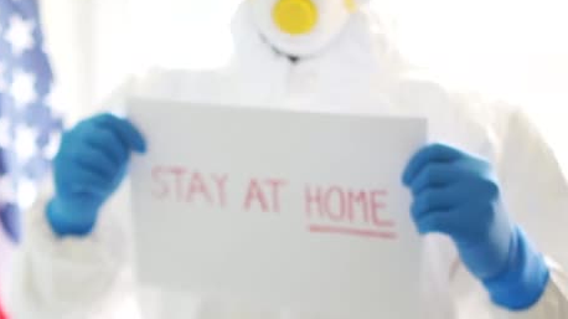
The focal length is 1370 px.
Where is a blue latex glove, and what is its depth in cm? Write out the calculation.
Location: (475, 224)
Edges: (419, 152), (536, 301)
Size in pixels = sqrt((536 - 419)^2 + (301 - 152)^2) = 189 px
Actual size: about 18.5 cm
Depth = focal length * actual size / size in pixels = 1370 * 18.5 / 189 = 134.1 cm
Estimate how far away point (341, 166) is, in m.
1.39
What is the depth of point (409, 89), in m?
1.50
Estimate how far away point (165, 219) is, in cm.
144.6
